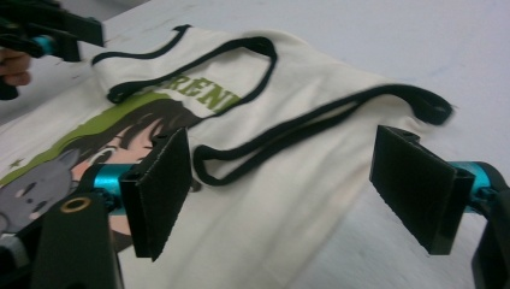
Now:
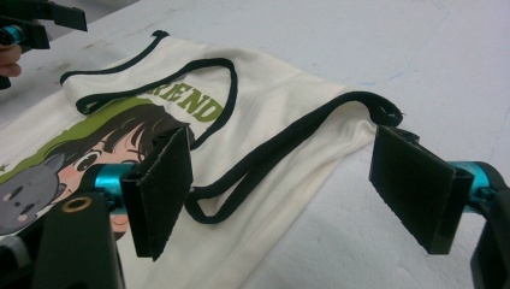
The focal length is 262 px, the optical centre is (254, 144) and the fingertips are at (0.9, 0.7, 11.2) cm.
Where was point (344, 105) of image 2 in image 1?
[379, 99]
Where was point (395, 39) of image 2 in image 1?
[434, 31]
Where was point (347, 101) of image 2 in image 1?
[380, 95]
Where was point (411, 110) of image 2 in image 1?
[460, 106]
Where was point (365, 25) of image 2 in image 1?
[398, 18]
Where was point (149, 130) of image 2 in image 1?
[167, 126]
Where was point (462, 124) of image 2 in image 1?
out of view
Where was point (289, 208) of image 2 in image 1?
[325, 217]
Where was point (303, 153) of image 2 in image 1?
[339, 154]
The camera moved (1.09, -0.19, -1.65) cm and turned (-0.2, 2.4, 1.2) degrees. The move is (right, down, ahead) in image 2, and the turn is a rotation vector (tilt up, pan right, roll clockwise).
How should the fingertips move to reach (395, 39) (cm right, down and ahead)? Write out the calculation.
In image 1: (434, 31)
Lens distortion: small
With the camera's turn undone = (434, 31) rotated by (0.2, -2.4, -1.2) degrees = (416, 29)
Shift in x = 416 - 395 = 21 px
Pixels from centre = 416 - 254 = 162 px
Depth = (focal length · move right - pixels from centre · move ahead) / shift = (262 · 1.09 - 162 · (-1.65)) / 21 = (285.58 - (-267.3)) / 21 = 552.88 / 21 = 26.3 cm
Right of the camera = (x - centre x) · depth / focal length = (395 - 254) · 26.3 / 262 = 14.2 cm
Down from the camera = (y - centre y) · depth / focal length = (39 - 144) · 26.3 / 262 = -10.5 cm
From the fingertips = (right, down, depth) - fingertips = (14.2, -10.5, 26.3) - (0.9, 0.7, 11.2) = (13.3, -11.2, 15.1) cm
Between the fingers? no
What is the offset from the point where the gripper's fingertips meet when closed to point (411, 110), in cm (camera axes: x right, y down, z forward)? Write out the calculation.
In image 1: (460, 106)
Lens distortion: small
With the camera's turn undone = (460, 106) rotated by (0.2, -2.4, -1.2) degrees = (442, 102)
Shift in x = 442 - 411 = 31 px
Pixels from centre = 442 - 254 = 188 px
Depth = (focal length · move right - pixels from centre · move ahead) / shift = (262 · 1.09 - 188 · (-1.65)) / 31 = (285.58 - (-310.2)) / 31 = 595.78 / 31 = 19.2 cm
Right of the camera = (x - centre x) · depth / focal length = (411 - 254) · 19.2 / 262 = 11.5 cm
Down from the camera = (y - centre y) · depth / focal length = (110 - 144) · 19.2 / 262 = -2.5 cm
From the fingertips = (right, down, depth) - fingertips = (11.5, -2.5, 19.2) - (0.9, 0.7, 11.2) = (10.6, -3.2, 8.0) cm
Between the fingers? no
